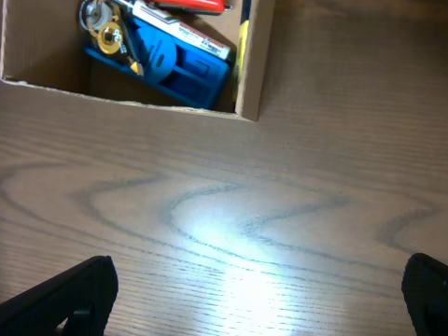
- What is the distance between the camera and the blue case seen at 187,73, in meters? Digits only.
= 0.29
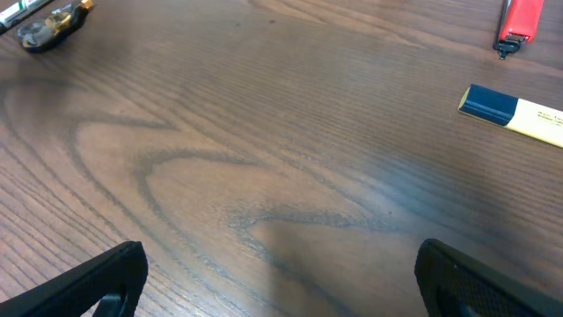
- What is the distance between the camera and the marker seen at 529,118, in meters? Digits only.
= 0.20
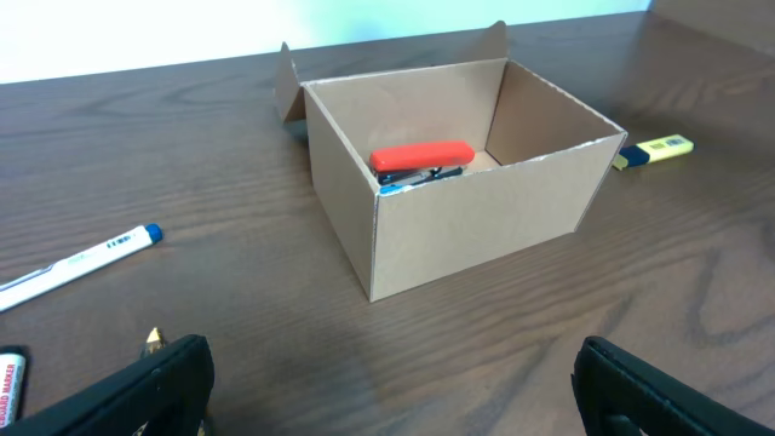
- What is the distance between the camera and the cardboard box seen at 424,231, in meters? Digits only.
= 0.24
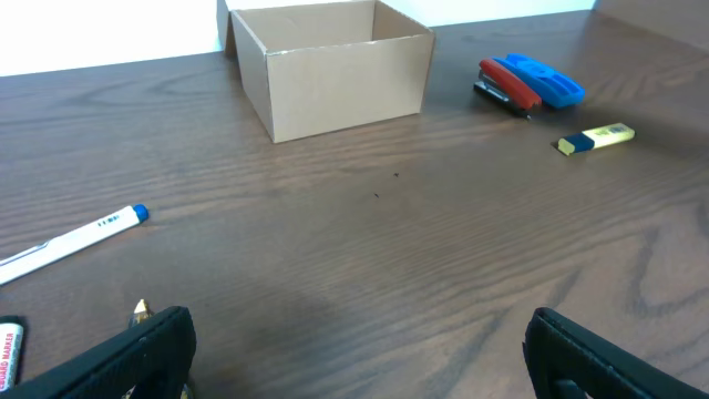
- What is the distance between the camera and the marker seen at 80,238, in meters? Digits only.
= 0.27
